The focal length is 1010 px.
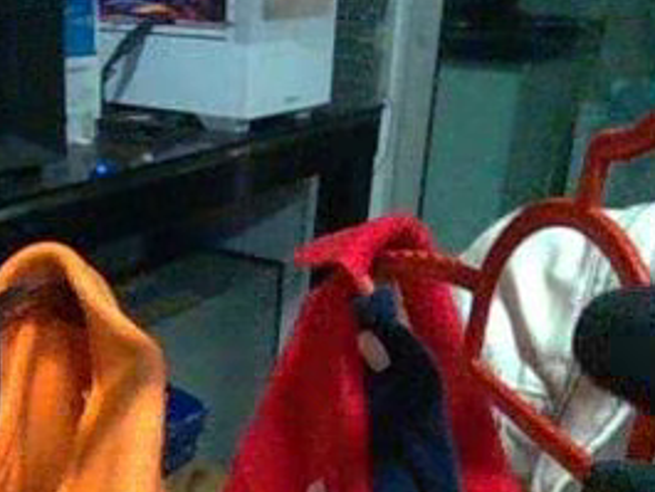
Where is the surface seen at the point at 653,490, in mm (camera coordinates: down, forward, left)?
(23, 96, -30)

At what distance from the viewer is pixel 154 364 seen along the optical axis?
0.25 m

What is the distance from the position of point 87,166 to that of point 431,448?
0.72m

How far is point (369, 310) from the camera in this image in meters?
0.31

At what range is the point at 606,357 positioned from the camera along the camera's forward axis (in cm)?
14.6

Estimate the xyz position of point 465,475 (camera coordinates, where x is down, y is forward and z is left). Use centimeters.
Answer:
(7.3, 32.3, -4.3)

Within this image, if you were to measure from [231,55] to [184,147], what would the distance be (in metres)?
0.13

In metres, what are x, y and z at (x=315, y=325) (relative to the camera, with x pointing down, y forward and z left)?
(0.025, 0.327, 0.004)

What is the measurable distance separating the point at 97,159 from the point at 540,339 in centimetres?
68.3

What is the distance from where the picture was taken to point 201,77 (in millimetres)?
1171

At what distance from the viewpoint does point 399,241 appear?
0.33 meters

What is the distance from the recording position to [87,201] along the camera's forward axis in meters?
0.94

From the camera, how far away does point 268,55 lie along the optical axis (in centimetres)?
117.7

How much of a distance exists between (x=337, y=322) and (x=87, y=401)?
0.325 feet

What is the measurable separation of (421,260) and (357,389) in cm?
4.5

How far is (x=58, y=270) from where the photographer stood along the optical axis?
261mm

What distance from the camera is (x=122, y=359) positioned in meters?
0.24
